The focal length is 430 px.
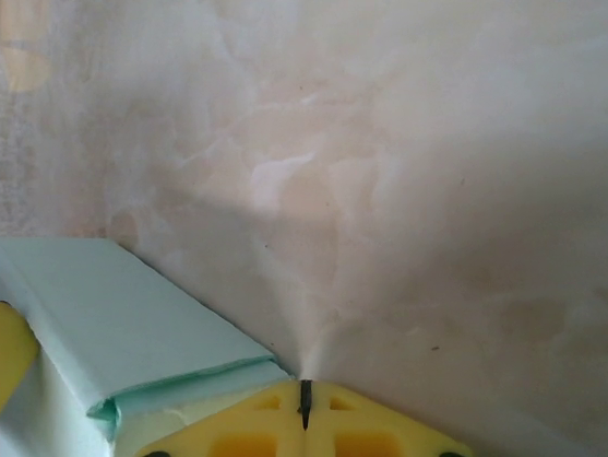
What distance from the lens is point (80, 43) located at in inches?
7.57

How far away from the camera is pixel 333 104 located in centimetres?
9.0

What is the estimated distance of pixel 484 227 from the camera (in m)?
0.068

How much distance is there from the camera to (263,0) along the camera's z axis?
4.08 inches

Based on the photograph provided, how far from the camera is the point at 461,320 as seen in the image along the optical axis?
7.2 centimetres

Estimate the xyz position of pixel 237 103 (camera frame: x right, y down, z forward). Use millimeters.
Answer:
(-17, -32, 113)

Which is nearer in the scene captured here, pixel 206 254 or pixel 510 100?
pixel 510 100

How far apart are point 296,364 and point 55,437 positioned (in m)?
0.058

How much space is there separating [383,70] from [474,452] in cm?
6.9

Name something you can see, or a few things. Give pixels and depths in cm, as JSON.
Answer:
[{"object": "box", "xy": [120, 316], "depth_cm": 10.7}]

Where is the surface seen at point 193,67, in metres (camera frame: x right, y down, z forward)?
(-0.032, -0.047, 0.127)

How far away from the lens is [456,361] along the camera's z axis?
72mm

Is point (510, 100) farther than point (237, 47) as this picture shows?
No

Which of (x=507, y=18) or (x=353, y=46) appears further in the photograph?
(x=353, y=46)

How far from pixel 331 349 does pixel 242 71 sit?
7.2 centimetres

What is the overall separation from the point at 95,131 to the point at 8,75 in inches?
6.56

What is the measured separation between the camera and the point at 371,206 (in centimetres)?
8.4

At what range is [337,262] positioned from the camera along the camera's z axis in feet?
0.296
